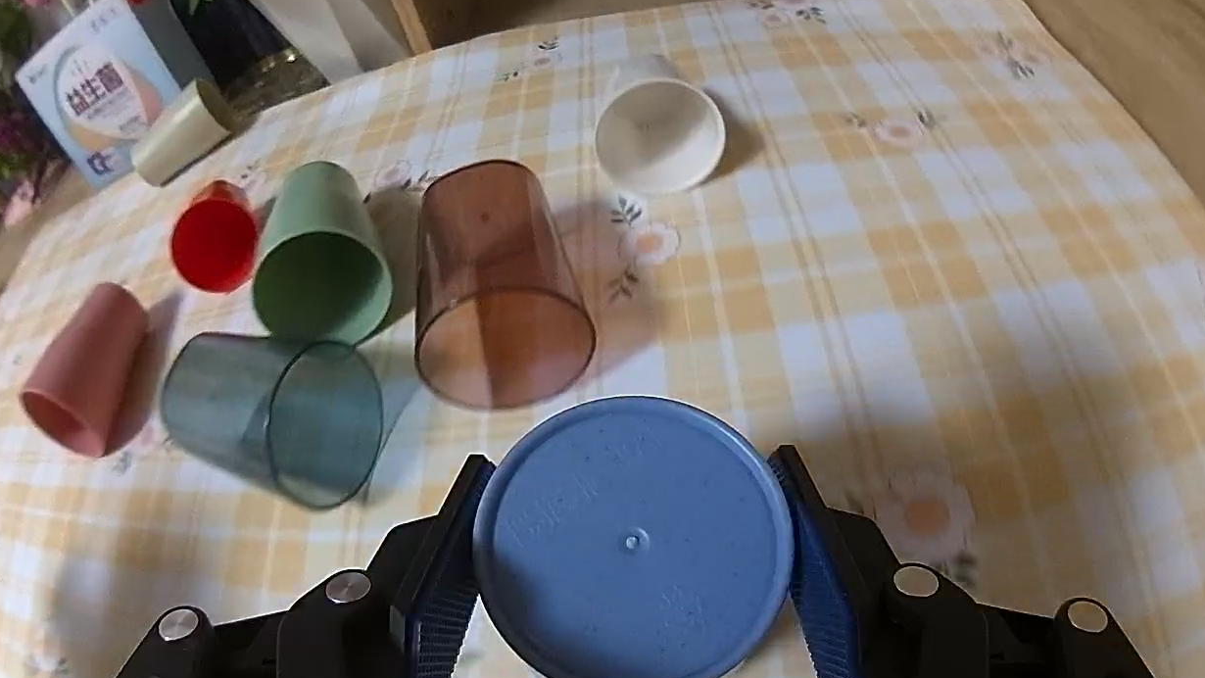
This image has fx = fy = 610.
<question>Keeping the round blue plastic cup located at <635, 541> where it is, which way must the green plastic cup located at <324, 280> be moved to reach it, right or left?</question>
<answer>Right</answer>
<question>Is the brown cup located at <504, 333> too wide to fit in a gripper that opens to 5.4 inches? (yes/no)</question>
<answer>No</answer>
<question>Moving the round blue plastic cup located at <635, 541> toward the green plastic cup located at <324, 280>: up or down, as seen in the picture?</question>
<answer>Up</answer>
